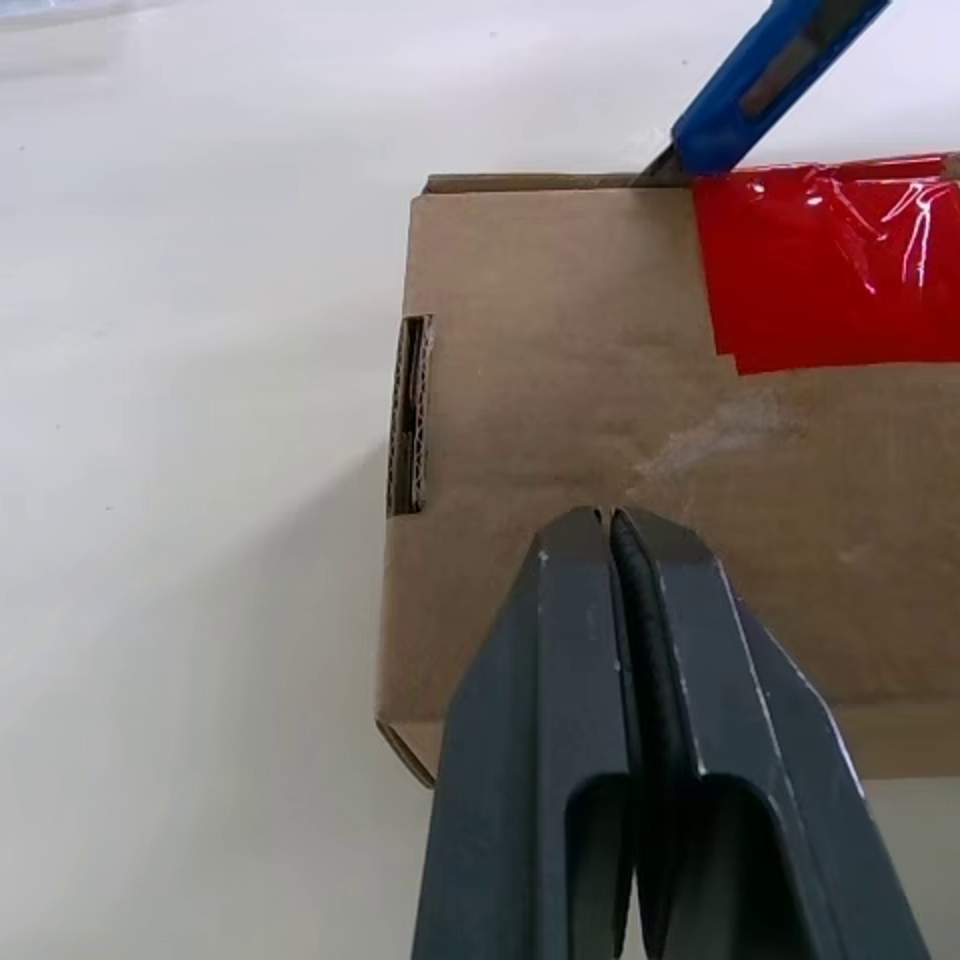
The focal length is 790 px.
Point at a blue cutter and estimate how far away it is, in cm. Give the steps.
Location: (773, 75)
Endpoints: (731, 53), (789, 108)
Size in pixels = √((789 - 731)² + (108 - 53)²) = 80 px
Actual size ≈ 1.2 cm
Depth = focal length × actual size / size in pixels = 790 × 1.2 / 80 = 11.8 cm
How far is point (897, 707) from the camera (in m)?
0.09
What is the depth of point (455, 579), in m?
0.10
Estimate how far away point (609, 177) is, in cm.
13.3
